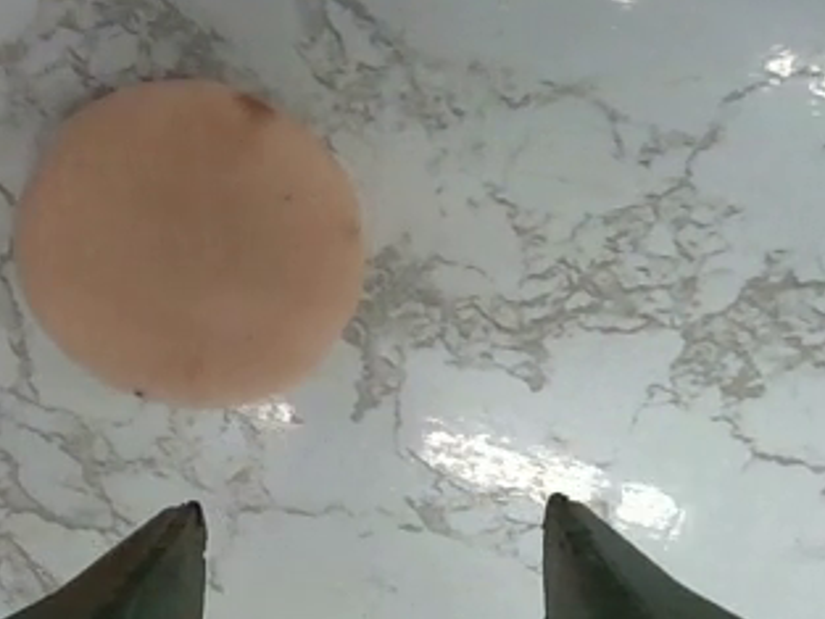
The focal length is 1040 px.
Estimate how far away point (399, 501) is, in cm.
20.8
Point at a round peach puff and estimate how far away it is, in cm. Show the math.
Location: (191, 241)
Opposite edges: (37, 168), (346, 322)
Span in the image = sqrt((346 - 37)^2 + (322 - 168)^2) = 345 px
True span: about 5.9 cm
Depth = focal length * true span / span in the image = 1040 * 5.9 / 345 = 17.8 cm
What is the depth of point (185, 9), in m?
0.175
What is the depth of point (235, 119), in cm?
17.2
